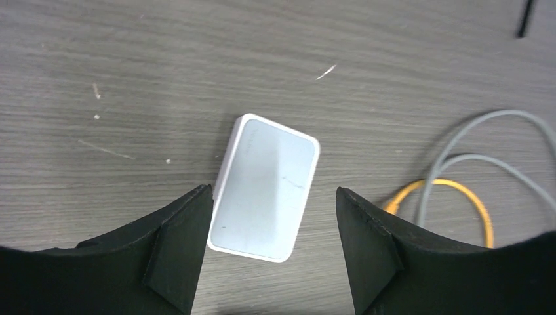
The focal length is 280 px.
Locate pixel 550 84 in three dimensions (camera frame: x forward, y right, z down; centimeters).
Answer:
(40.0, 38.9, -10.7)

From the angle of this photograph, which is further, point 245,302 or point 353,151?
point 353,151

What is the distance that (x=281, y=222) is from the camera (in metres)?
0.221

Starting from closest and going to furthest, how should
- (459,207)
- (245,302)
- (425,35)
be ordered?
(245,302), (425,35), (459,207)

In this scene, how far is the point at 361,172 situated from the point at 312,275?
107 mm

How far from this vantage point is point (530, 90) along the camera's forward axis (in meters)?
0.383

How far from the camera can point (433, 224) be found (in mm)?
314

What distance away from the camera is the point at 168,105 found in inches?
8.33

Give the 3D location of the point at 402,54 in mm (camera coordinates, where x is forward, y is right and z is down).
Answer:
(297, 132, -111)

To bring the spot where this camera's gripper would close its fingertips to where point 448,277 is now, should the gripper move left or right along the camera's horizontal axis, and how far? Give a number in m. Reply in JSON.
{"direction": "right", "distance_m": 0.034}

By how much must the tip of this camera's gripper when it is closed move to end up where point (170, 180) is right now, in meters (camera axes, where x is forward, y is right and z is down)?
(0.063, -0.078, -0.002)

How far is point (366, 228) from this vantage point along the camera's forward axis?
0.097 m

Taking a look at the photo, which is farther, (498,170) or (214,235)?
(498,170)

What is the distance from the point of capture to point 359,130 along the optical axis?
27.6cm

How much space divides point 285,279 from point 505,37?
40.7 centimetres

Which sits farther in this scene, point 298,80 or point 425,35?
point 425,35

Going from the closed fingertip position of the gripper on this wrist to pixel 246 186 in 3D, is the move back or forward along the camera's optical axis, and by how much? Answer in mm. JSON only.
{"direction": "forward", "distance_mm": 61}

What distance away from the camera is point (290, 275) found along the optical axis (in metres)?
0.249

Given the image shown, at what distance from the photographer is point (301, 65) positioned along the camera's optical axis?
9.94 inches

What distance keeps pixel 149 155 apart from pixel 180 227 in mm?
125

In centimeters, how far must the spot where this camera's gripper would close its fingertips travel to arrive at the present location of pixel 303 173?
8.2

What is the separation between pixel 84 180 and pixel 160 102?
7.4 cm

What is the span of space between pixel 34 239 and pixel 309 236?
20.1 centimetres

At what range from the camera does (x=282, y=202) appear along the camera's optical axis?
0.726 feet

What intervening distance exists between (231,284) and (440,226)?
0.793 feet

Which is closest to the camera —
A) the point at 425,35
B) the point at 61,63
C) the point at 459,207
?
the point at 61,63

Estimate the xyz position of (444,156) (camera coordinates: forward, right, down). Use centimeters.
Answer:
(31.4, 18.6, -0.3)
